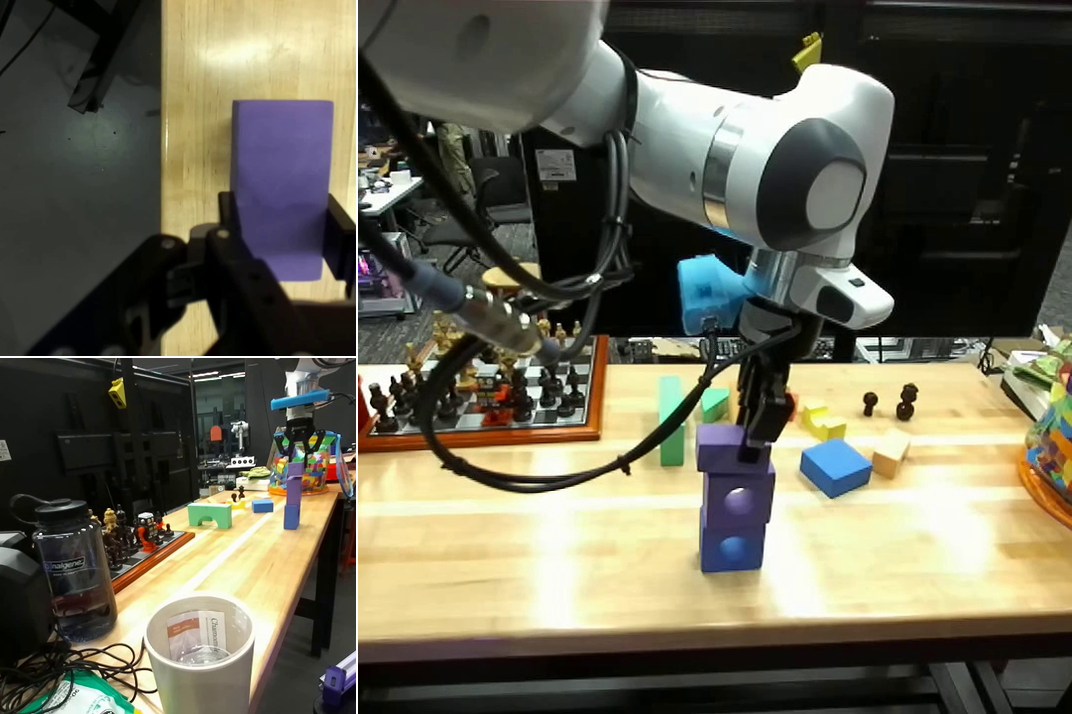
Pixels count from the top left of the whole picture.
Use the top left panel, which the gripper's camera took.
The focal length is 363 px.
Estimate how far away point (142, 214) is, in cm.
138.6
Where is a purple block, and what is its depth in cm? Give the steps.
Position in the image: (283, 158)
Opposite edges: (230, 188), (328, 192)
Apparent span = √((328 − 230)² + (192 − 188)²) = 98 px
Physical span ≈ 4.0 cm
Depth = focal length × physical span ÷ apparent span = 363 × 4.0 ÷ 98 = 14.8 cm
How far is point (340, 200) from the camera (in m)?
0.35
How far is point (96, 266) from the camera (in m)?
1.42
